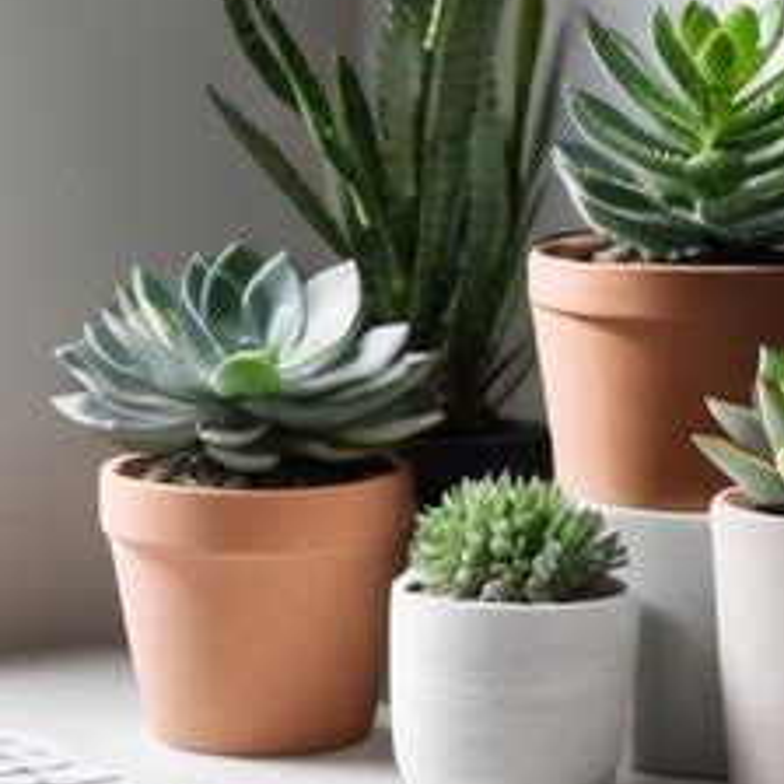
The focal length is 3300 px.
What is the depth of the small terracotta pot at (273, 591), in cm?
158.5
